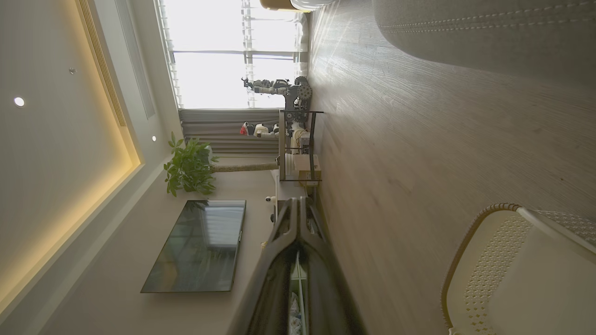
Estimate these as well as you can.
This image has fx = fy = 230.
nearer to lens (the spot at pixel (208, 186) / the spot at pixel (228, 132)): The spot at pixel (208, 186).
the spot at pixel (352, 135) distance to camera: 1.49m.
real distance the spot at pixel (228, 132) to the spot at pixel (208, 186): 1.08m.
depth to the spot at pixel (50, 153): 2.21m.
